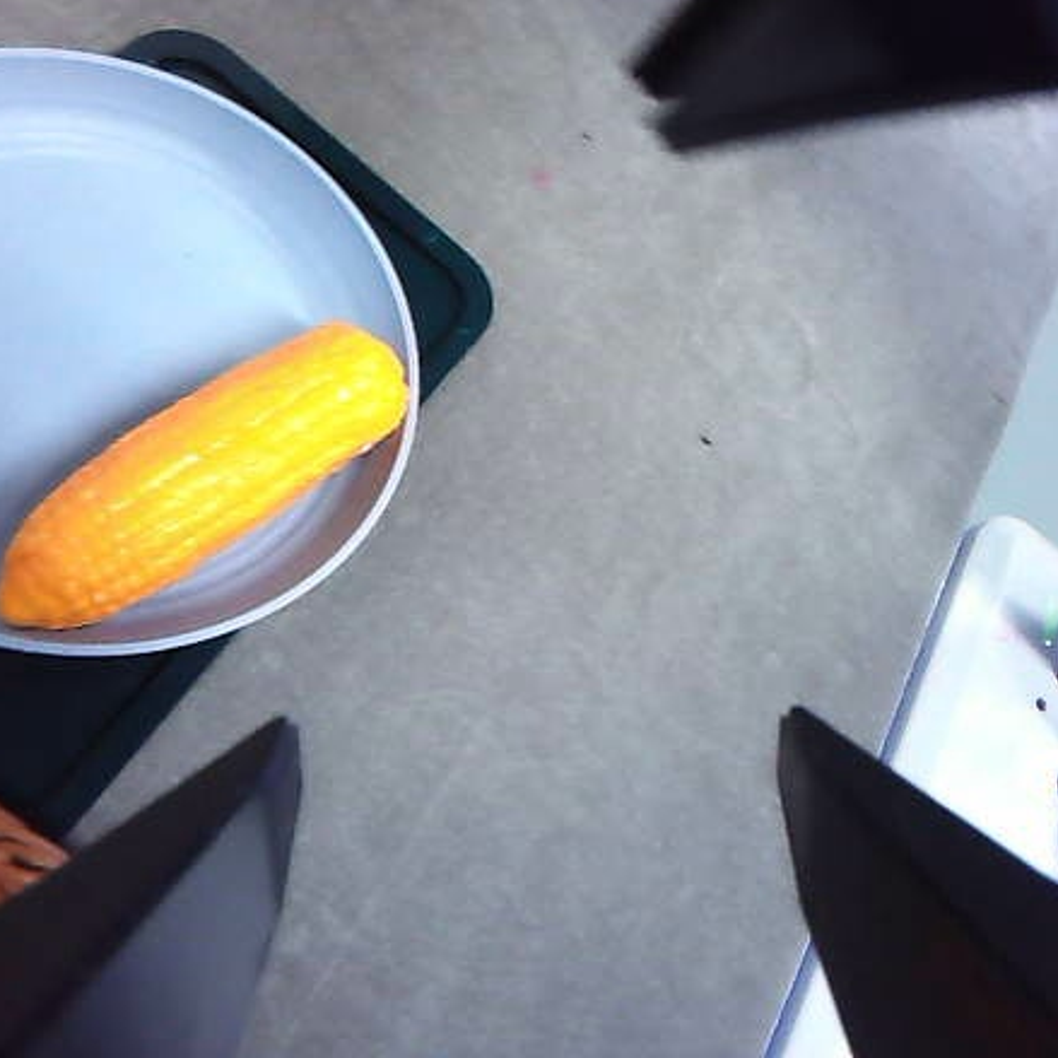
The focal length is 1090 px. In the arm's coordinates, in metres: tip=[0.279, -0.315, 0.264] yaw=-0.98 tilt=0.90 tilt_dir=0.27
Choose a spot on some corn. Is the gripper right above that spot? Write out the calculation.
Corn: pixel (227, 456)
Where the gripper would land: (250, 935)
Error right in the picture ≈ -0.028 m
Error up in the picture ≈ 0.127 m
Picture right, in the arm's axes = (cos(yaw), sin(yaw)) = (cos(-0.98), sin(-0.98)) = (0.557, -0.830)
Picture up, in the arm's axes = (-sin(yaw), cos(yaw)) = (0.830, 0.557)
Move = error right × picture right + error up × picture up = -0.028 × (0.557, -0.830) + 0.127 × (0.830, 0.557) = (0.090, 0.094) m
Goal = tip + move = (0.279, -0.315) + (0.090, 0.094) = (0.369, -0.221) m
Length of the move = √(0.090² + 0.094²) = 0.130 m
Lined up (within 0.02 m)? 0.130 ≥ 0.02, so no
